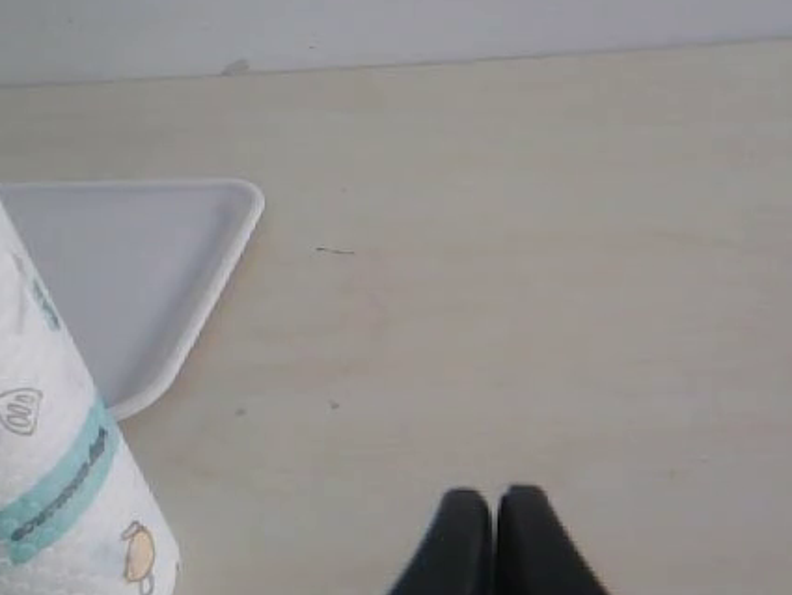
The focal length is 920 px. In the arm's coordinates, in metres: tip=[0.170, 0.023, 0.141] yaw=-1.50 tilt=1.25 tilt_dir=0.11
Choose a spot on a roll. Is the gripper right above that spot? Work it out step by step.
Roll: pixel (10, 461)
Where the gripper would land: below the picture
Gap right in the picture ≈ -0.133 m
Gap up in the picture ≈ 0.089 m
Picture right, in the arm's axes = (cos(yaw), sin(yaw)) = (cos(-1.50), sin(-1.50)) = (0.071, -0.997)
Picture up, in the arm's axes = (-sin(yaw), cos(yaw)) = (0.997, 0.071)
Move = gap right * picture right + gap up * picture up = -0.133 * (0.071, -0.997) + 0.089 * (0.997, 0.071) = (0.079, 0.139) m
New position = tip + move = (0.170, 0.023) + (0.079, 0.139) = (0.249, 0.162) m
Distance to move = sqrt(0.079^2 + 0.139^2) = 0.160 m
Lined up (within 0.02 m)? 0.160 >= 0.02, so no
